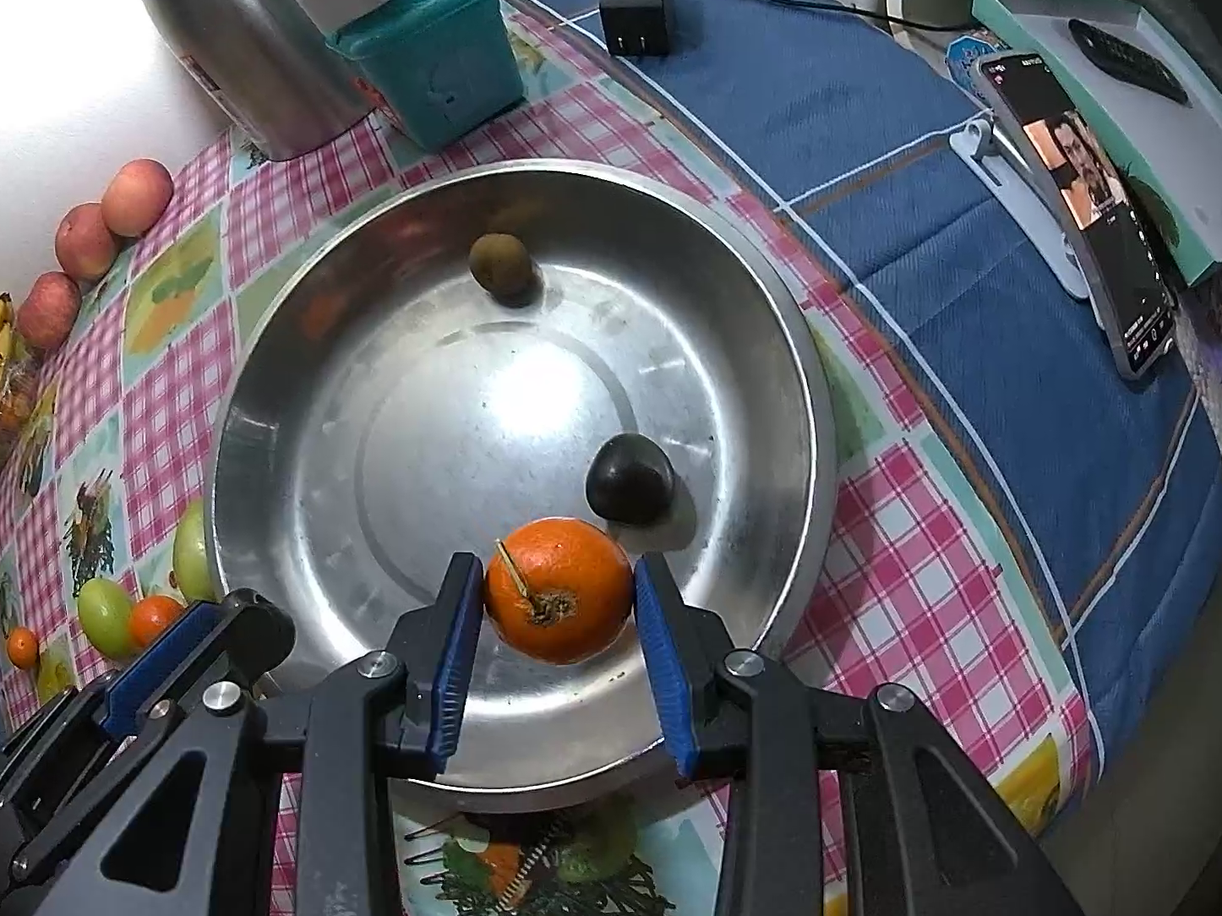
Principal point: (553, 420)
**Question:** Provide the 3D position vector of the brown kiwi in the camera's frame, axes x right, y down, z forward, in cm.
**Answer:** -2.0, -6.6, 19.5

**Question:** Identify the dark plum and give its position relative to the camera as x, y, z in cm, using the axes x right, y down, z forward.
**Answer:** 2.2, 1.3, 15.4

